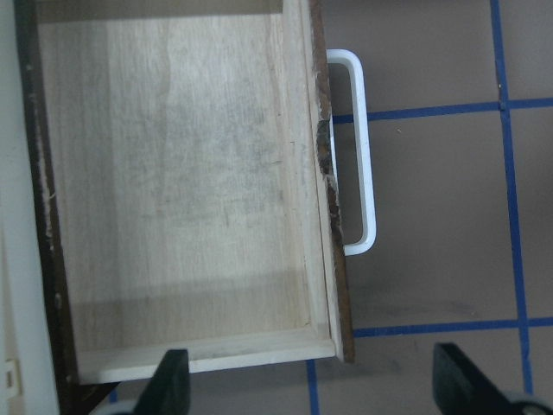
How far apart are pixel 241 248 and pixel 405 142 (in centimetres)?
22.6

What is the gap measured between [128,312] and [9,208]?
0.460 feet

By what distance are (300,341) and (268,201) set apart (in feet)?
0.39

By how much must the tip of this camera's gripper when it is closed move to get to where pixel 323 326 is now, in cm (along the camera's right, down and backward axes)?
(2.4, 3.5, -15.6)

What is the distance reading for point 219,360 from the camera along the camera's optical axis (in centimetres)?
30.2

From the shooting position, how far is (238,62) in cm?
34.9

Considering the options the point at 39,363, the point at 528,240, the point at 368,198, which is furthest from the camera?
the point at 528,240

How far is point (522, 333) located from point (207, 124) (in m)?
0.40

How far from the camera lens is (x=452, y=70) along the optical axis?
44.1cm

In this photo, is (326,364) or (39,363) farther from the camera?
(326,364)

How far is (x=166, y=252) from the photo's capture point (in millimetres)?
344

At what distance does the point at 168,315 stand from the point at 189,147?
14.5 cm

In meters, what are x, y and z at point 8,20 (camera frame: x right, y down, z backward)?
(-0.170, -0.119, -0.251)

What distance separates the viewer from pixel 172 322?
34.5 cm

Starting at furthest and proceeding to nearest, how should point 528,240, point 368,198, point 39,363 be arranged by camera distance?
point 528,240
point 368,198
point 39,363

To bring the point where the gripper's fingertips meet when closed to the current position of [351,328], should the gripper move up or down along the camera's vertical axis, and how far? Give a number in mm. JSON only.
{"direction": "down", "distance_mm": 29}

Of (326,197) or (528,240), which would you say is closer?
(326,197)

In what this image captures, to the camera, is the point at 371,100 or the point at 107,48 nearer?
the point at 107,48

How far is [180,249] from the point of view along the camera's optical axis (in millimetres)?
345

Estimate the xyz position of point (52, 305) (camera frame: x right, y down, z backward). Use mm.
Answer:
(-146, 62, -259)

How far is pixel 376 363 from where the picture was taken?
1.481 ft

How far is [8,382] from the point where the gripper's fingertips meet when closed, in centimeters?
18.4

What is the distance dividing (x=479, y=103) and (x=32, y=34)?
0.42 meters

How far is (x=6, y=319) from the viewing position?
0.750ft

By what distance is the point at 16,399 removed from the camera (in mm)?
230

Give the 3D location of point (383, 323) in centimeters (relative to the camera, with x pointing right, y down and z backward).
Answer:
(11.8, 12.9, -45.0)

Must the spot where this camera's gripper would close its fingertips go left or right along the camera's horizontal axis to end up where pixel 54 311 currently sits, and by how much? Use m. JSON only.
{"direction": "left", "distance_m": 0.157}
